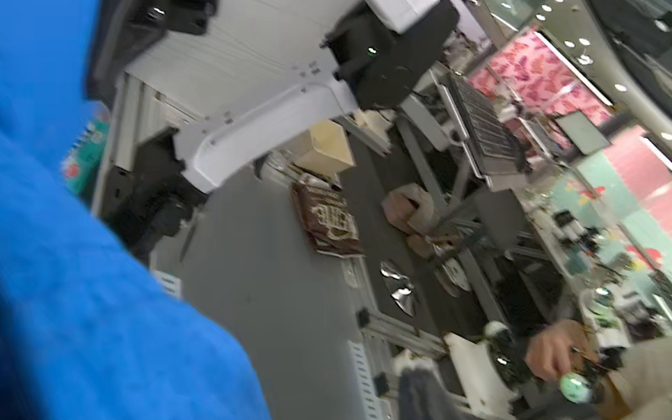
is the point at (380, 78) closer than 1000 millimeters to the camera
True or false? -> True
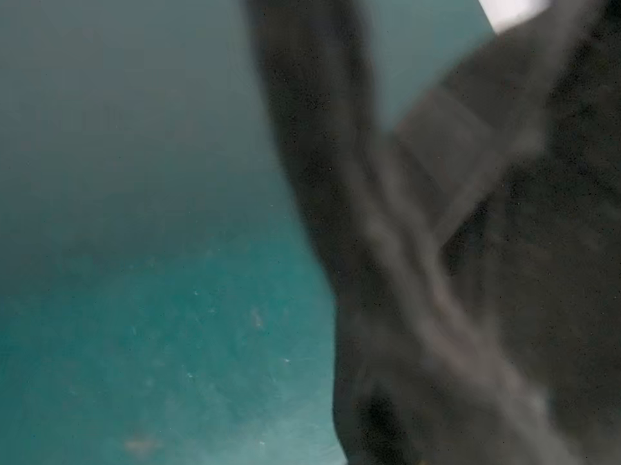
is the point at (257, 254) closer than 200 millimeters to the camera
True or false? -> False
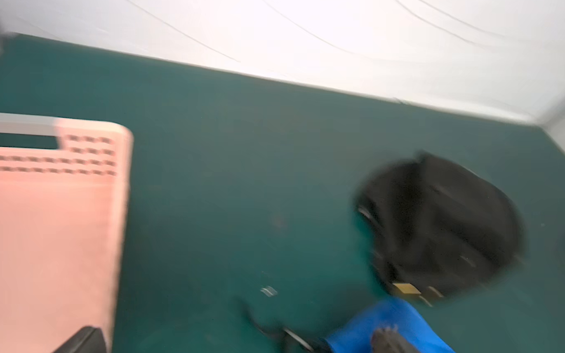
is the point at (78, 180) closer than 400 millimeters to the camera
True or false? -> True
